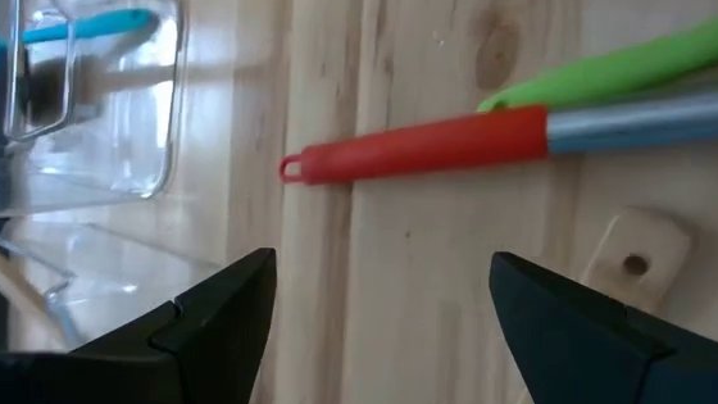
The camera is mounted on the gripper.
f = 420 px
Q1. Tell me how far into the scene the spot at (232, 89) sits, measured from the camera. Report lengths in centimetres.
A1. 25.2 cm

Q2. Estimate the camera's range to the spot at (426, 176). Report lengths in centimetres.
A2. 18.9 cm

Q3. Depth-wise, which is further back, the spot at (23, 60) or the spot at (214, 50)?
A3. the spot at (23, 60)

